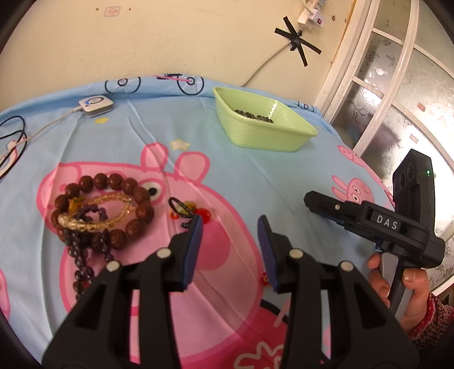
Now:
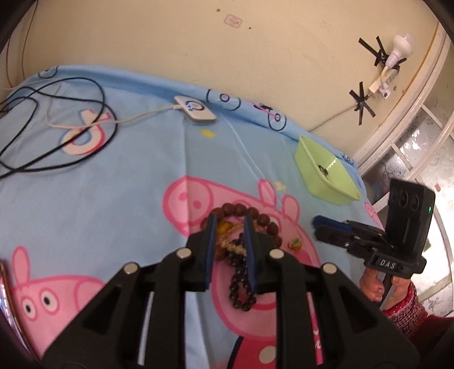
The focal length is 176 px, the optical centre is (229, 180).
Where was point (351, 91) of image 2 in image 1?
[276, 30]
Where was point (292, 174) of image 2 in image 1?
[206, 129]
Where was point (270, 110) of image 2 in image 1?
[179, 76]
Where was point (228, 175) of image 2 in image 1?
[105, 151]
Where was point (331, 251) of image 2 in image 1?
[278, 212]
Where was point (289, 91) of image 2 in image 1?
[196, 51]
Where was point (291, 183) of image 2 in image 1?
[201, 139]
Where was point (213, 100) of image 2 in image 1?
[113, 89]
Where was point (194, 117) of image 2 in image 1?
[88, 110]
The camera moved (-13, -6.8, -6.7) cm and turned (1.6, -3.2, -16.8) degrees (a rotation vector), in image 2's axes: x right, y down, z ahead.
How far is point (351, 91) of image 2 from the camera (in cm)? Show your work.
Same point in image 1: (276, 30)
Lens distortion: too large to triangulate
Depth by eye ≈ 41.9 cm
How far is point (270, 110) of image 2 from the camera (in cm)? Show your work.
Same point in image 1: (179, 76)
Lens distortion: too large to triangulate
Depth by eye ≈ 41.7 cm
